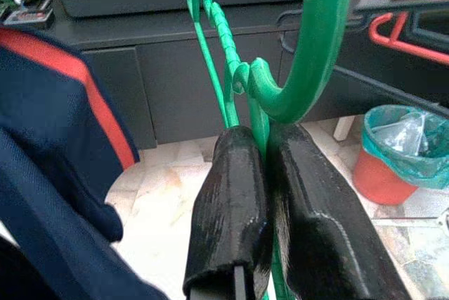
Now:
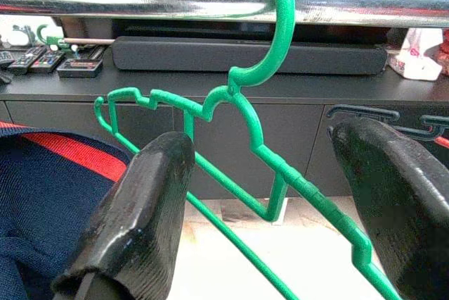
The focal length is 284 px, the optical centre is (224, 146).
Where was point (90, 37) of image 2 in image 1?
out of view
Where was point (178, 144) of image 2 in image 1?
on the gripper
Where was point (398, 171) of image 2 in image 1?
on the gripper
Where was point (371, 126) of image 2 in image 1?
moved
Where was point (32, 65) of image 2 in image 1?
out of view
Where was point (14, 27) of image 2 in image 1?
out of view
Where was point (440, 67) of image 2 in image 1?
out of view
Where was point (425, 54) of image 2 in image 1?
out of view
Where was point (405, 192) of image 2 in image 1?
on the gripper
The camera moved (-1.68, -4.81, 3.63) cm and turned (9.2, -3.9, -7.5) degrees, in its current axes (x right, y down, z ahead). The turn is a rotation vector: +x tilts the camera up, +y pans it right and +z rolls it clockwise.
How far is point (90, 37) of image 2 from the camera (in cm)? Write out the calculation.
In image 1: out of view, so can't triangulate
Depth ≈ 83.3 cm
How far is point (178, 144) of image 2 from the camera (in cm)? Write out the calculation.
In image 1: it moves with the camera, so can't triangulate
Depth ≈ 8.4 cm
